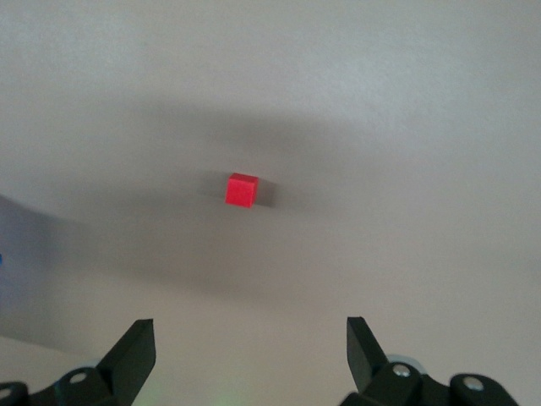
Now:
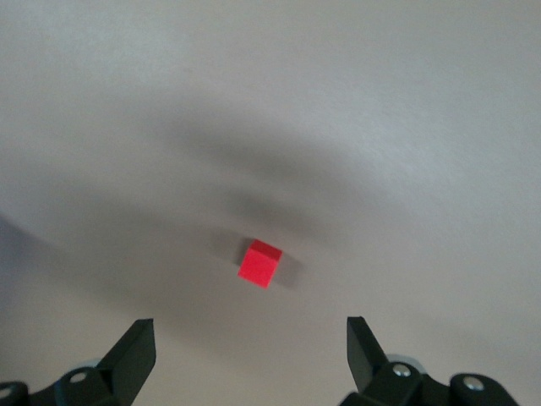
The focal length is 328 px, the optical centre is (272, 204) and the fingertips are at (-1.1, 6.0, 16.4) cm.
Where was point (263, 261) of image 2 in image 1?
[243, 186]
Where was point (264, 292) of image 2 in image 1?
[248, 212]
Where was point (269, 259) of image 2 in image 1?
[247, 183]
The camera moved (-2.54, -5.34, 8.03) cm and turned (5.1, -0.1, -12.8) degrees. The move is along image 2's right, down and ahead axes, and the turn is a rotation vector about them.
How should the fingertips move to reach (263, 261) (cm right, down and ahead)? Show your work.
Match in image 1: (243, 186)
Lens distortion: small
Without the rotation = (243, 186) rotated by (-5.1, 0.1, 12.8) degrees = (245, 209)
Disparity in y = 209 - 261 = -52 px
Pixels from centre = 209 - 204 = 5 px
Depth = (focal length * move down - pixels from centre * move ahead) / disparity = (328 * (-5.34) - 5 * 8.03) / (-52) = (-1751.52 - 40.15) / (-52) = -1791.67 / (-52) = 34.5 cm
Right of the camera = (x - centre x) * depth / focal length = (263 - 272) * 34.5 / 328 = -0.9 cm
Down from the camera = (y - centre y) * depth / focal length = (261 - 204) * 34.5 / 328 = 6.0 cm
From the fingertips = (right, down, depth) - fingertips = (-0.9, 6.0, 34.5) - (-1.1, 6.0, 16.4) = (0.2, 0.0, 18.1) cm
Would closing now pinch that exact spot? no
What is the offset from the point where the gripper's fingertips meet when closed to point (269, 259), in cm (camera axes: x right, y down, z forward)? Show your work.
Match in image 1: (247, 183)
Lens distortion: small
Without the rotation = (247, 183) rotated by (-5.1, 0.1, 12.8) degrees = (250, 207)
Disparity in y = 207 - 259 = -52 px
Pixels from centre = 207 - 204 = 3 px
Depth = (focal length * move down - pixels from centre * move ahead) / disparity = (328 * (-5.34) - 3 * 8.03) / (-52) = (-1751.52 - 24.09) / (-52) = -1775.61 / (-52) = 34.1 cm
Right of the camera = (x - centre x) * depth / focal length = (269 - 272) * 34.1 / 328 = -0.3 cm
Down from the camera = (y - centre y) * depth / focal length = (259 - 204) * 34.1 / 328 = 5.7 cm
From the fingertips = (right, down, depth) - fingertips = (-0.3, 5.7, 34.1) - (-1.1, 6.0, 16.4) = (0.8, -0.3, 17.7) cm
Would closing now pinch that exact spot? no
